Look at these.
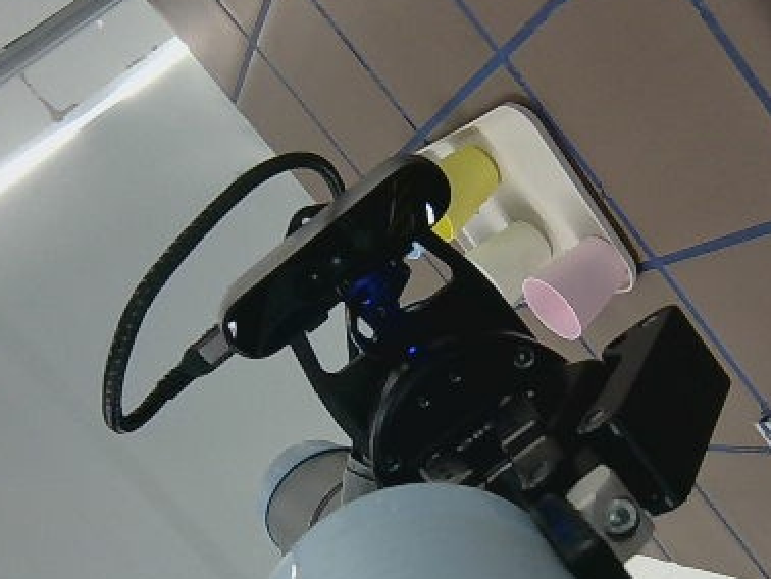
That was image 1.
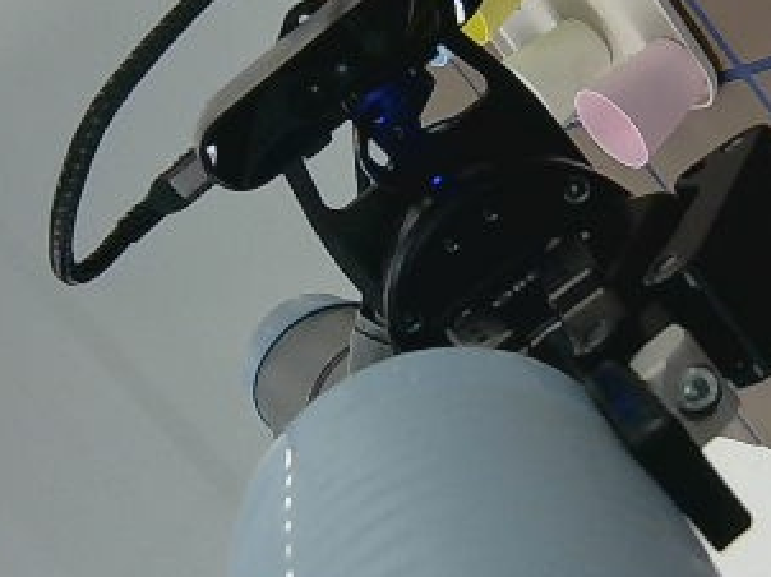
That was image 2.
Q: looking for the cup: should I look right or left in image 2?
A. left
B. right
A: B
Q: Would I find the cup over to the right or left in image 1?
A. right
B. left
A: A
